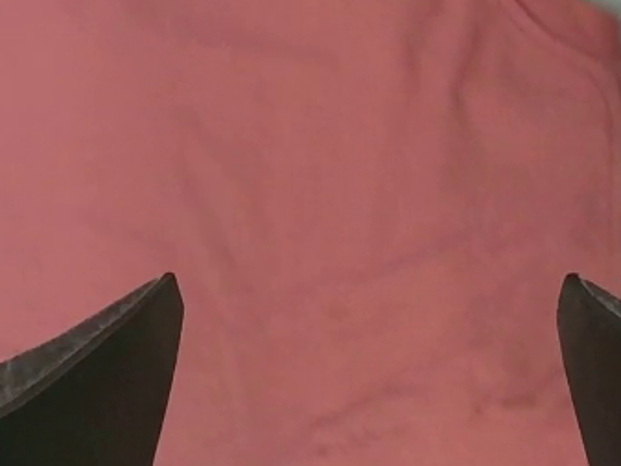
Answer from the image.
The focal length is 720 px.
[INFO] the point at 468,314 distance from viewpoint: 31.6 cm
[INFO] the point at 354,308 camera depth: 34.5 cm
[INFO] distance the point at 467,284 to the point at 347,109: 10.1 cm
